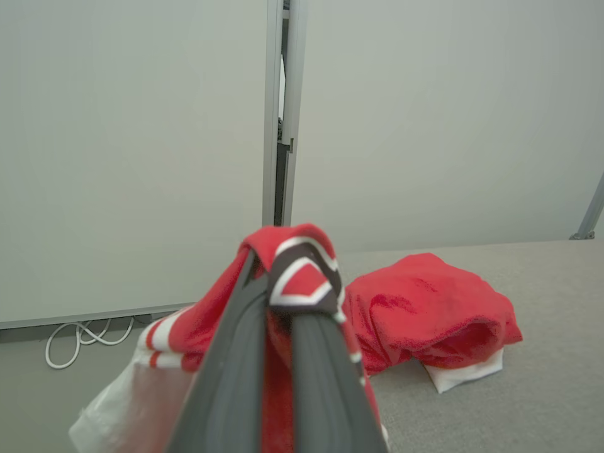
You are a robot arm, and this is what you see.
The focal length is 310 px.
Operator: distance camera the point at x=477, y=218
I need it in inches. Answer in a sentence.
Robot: The point at x=477, y=218 has a depth from the camera of 36.7 in.
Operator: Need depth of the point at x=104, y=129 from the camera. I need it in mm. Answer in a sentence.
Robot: The point at x=104, y=129 sits 567 mm from the camera.
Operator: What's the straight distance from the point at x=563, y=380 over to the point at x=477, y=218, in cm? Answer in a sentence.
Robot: Measured in 3D, the distance from the point at x=563, y=380 to the point at x=477, y=218 is 72.4 cm.
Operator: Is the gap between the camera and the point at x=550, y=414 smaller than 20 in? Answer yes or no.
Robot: yes
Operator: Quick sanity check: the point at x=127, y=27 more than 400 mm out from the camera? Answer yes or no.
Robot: yes
